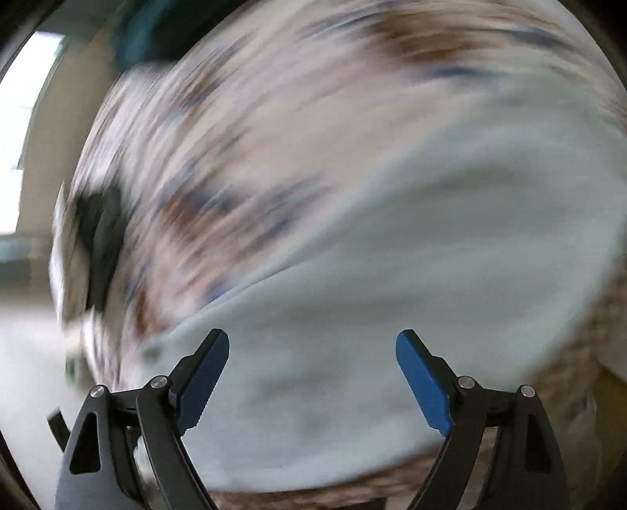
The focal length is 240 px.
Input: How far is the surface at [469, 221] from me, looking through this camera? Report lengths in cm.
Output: I'd say 17.2 cm.
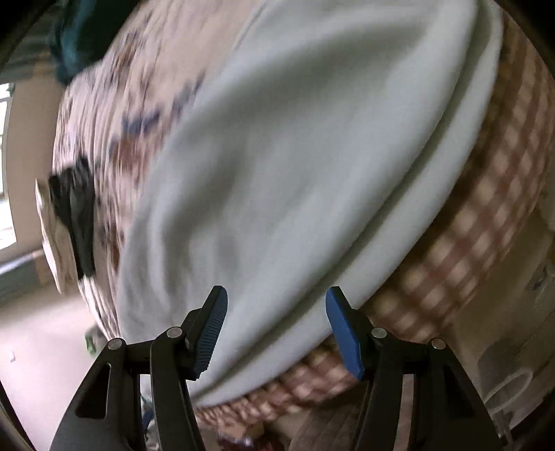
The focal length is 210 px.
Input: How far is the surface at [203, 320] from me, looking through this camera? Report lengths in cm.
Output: I'd say 8.6 cm.
